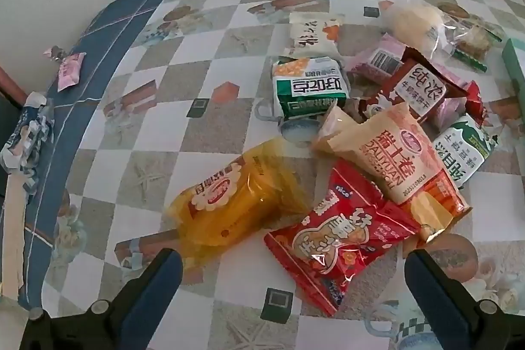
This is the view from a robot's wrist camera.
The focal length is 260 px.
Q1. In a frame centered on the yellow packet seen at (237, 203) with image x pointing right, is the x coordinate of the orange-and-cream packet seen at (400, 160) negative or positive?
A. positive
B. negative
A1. A. positive

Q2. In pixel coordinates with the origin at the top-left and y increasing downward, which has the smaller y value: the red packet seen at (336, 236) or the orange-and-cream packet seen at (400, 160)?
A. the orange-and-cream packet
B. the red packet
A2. A. the orange-and-cream packet

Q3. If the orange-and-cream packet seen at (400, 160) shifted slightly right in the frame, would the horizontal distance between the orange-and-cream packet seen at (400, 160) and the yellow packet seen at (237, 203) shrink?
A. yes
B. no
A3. B. no

